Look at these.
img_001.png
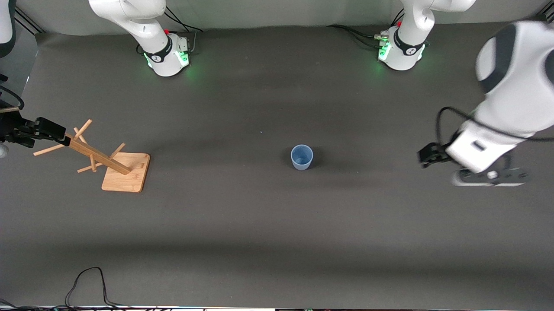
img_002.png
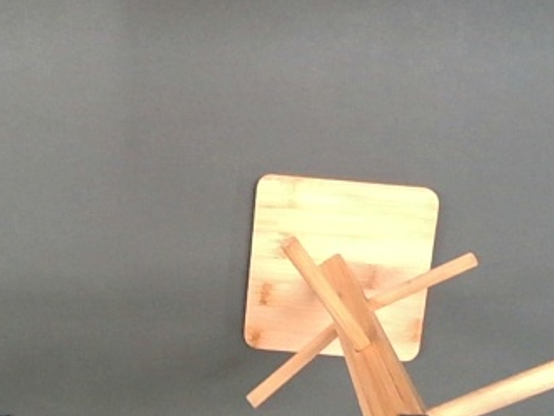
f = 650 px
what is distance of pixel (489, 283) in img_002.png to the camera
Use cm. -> 61 cm
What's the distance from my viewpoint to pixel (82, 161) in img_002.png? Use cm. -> 58 cm
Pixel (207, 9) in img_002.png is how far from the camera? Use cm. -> 57 cm
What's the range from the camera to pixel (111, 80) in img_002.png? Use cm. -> 57 cm
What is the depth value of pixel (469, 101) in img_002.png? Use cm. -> 59 cm
